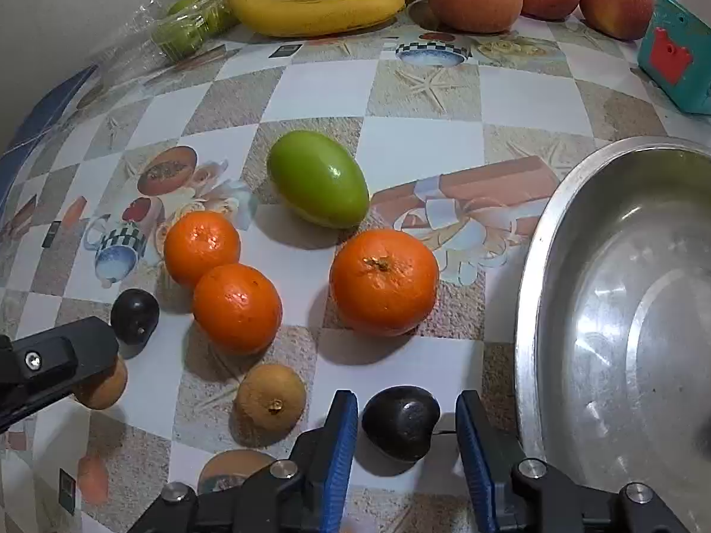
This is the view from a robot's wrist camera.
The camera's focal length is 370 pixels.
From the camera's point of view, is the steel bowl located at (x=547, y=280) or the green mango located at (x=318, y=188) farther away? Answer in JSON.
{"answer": "green mango"}
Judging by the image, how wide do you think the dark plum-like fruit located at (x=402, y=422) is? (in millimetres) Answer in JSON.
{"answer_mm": 25}
